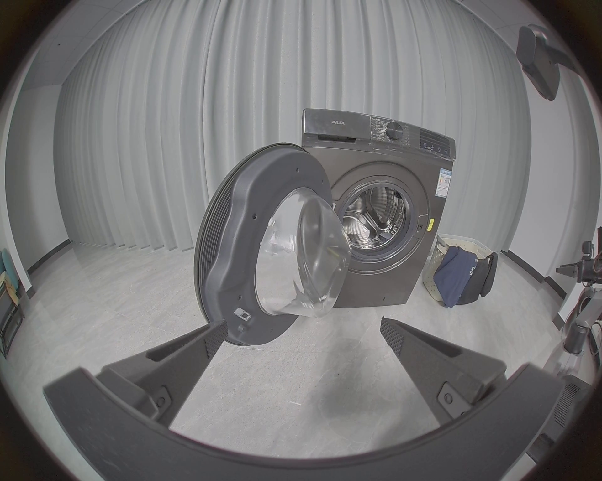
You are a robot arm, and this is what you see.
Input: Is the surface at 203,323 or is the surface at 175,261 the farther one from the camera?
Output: the surface at 175,261
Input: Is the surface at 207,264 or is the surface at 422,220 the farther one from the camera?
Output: the surface at 422,220
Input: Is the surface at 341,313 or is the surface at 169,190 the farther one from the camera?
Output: the surface at 169,190
